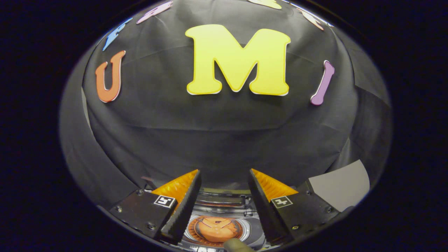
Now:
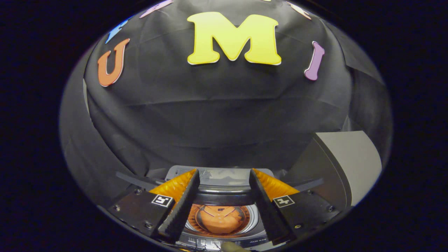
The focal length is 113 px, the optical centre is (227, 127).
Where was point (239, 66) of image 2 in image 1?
[242, 97]
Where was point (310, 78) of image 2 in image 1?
[316, 104]
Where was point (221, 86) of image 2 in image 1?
[222, 118]
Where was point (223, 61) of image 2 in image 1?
[225, 91]
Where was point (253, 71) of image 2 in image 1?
[257, 102]
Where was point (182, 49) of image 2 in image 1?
[181, 72]
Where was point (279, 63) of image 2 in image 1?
[286, 93]
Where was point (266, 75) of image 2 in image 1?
[271, 105]
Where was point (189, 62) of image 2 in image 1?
[188, 92]
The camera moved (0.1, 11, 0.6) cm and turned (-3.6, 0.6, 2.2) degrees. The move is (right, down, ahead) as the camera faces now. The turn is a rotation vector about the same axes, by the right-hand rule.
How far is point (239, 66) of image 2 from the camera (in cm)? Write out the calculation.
Match in image 1: (242, 97)
Lens distortion: too large to triangulate
Depth ≈ 34.7 cm
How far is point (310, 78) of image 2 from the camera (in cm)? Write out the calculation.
Match in image 1: (316, 104)
Lens distortion: too large to triangulate
Depth ≈ 39.2 cm
